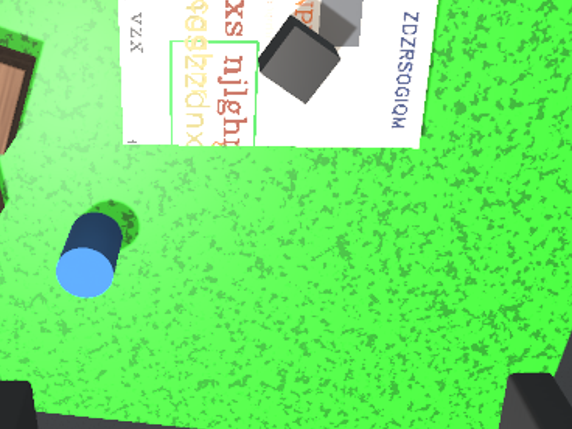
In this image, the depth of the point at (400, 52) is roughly 444 millimeters.
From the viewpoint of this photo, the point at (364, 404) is 567 millimeters away.
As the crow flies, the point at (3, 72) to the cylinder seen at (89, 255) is 114 millimeters.
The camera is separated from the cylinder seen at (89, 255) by 446 millimeters.
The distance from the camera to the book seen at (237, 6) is 425 millimeters.
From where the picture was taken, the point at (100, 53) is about 442 millimeters away.
